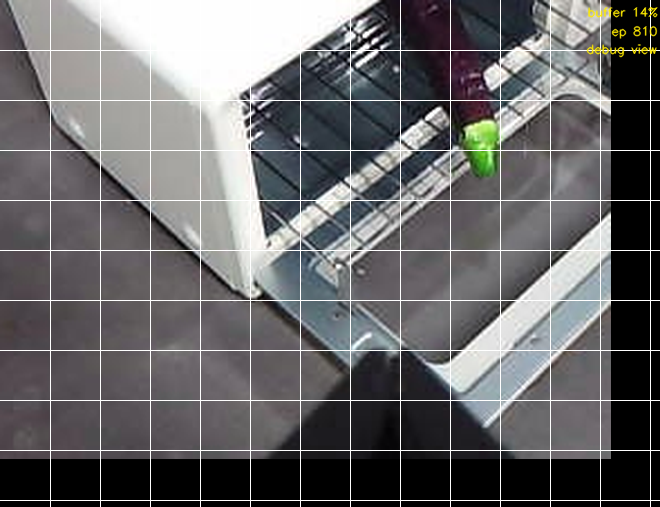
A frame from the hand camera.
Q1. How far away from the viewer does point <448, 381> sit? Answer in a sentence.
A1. In this image, the depth of point <448, 381> is roughly 56.2 cm.

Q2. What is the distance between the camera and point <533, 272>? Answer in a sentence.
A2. Point <533, 272> sits 64.6 cm from the camera.

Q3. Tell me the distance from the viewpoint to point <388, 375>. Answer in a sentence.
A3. The distance between the lens and point <388, 375> is 12.1 cm.

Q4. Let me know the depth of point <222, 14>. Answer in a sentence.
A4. The z-distance from the camera to point <222, 14> is 50.6 cm.

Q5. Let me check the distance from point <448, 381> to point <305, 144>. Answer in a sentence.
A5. A straight line from point <448, 381> to point <305, 144> would be 20.7 cm long.

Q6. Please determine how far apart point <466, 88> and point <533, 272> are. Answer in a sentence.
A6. The distance of point <466, 88> from point <533, 272> is about 13.3 cm.

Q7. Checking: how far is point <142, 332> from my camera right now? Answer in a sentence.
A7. From the viewpoint of this photo, point <142, 332> is 64.4 cm away.

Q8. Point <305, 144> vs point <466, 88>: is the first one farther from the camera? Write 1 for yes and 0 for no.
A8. 1

